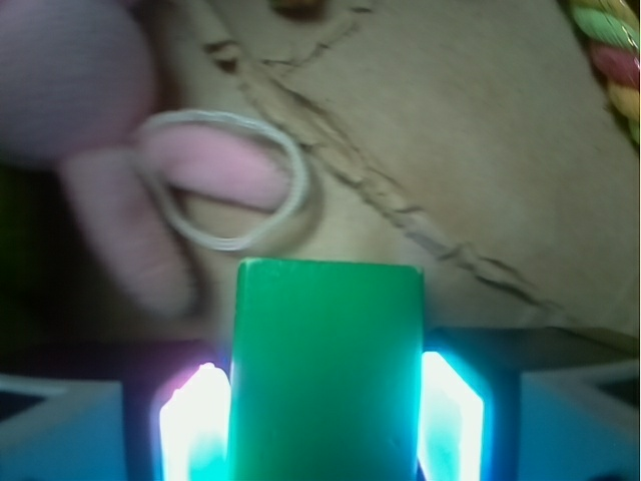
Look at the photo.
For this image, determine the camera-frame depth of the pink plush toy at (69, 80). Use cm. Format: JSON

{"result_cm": 5.1}

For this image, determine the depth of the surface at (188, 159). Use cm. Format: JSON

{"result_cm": 6.7}

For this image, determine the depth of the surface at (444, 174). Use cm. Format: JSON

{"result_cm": 7.6}

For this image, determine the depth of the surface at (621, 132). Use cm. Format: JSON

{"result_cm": 7.4}

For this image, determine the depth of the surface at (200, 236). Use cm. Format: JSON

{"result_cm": 7.0}

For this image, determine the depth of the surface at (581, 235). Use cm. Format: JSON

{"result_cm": 7.4}

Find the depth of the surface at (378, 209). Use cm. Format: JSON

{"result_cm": 7.4}

